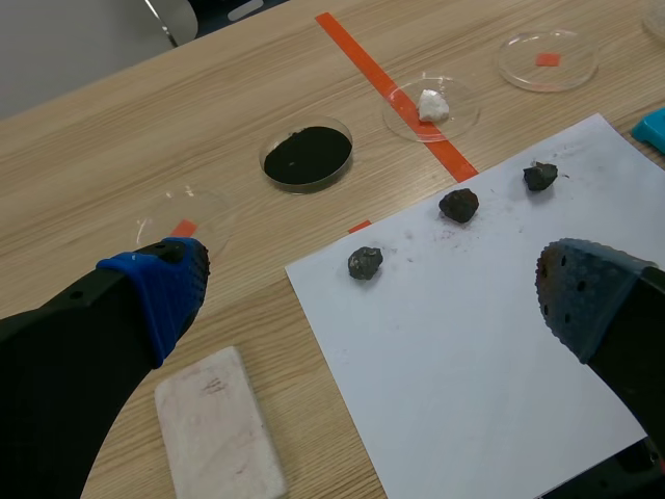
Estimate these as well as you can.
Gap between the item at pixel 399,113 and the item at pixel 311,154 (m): 0.036 metres
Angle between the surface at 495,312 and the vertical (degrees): 90 degrees
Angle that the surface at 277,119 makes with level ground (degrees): 0 degrees
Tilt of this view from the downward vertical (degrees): 34 degrees
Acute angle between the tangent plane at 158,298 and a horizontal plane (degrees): 89 degrees
